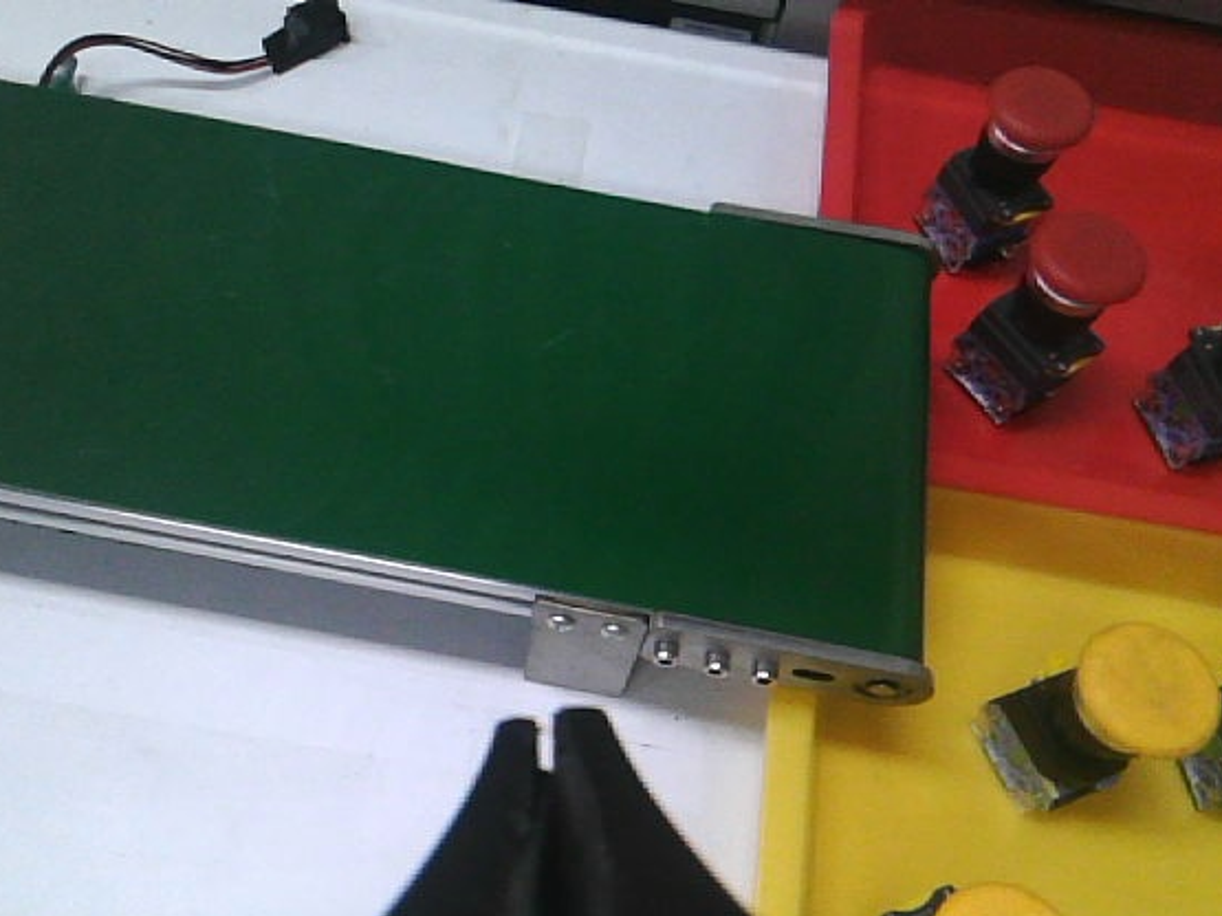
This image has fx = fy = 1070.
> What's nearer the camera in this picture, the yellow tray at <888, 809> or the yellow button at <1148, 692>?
Going with the yellow button.
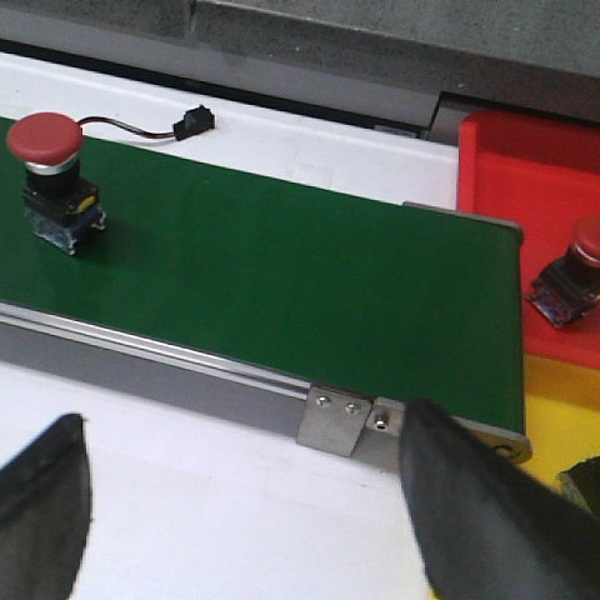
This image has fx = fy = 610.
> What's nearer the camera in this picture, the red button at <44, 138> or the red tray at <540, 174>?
Going with the red button.
